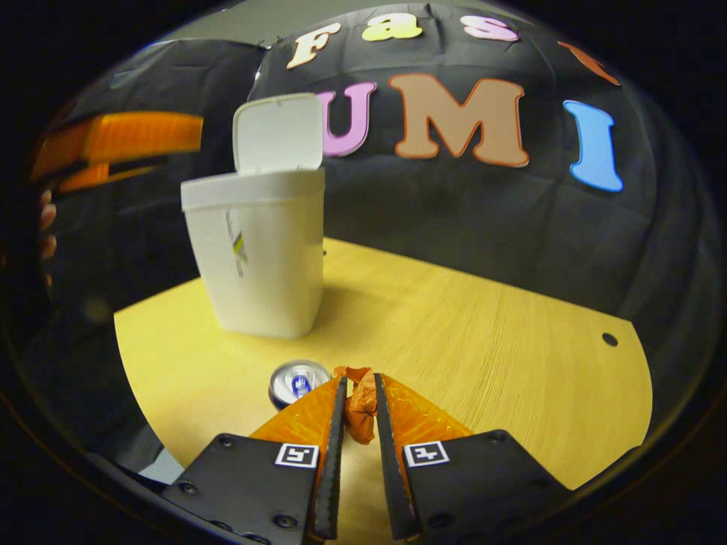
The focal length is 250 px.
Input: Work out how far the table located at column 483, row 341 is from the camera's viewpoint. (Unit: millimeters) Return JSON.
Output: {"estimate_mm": 361}
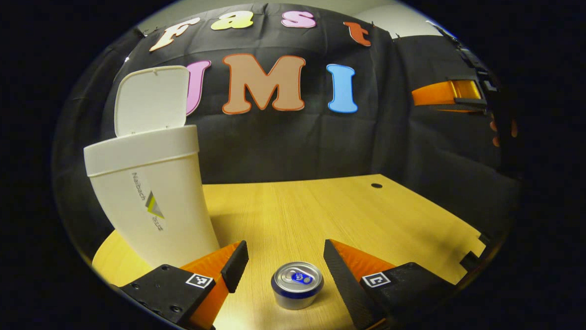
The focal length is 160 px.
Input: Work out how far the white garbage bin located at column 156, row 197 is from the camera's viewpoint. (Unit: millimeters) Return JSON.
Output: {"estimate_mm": 140}
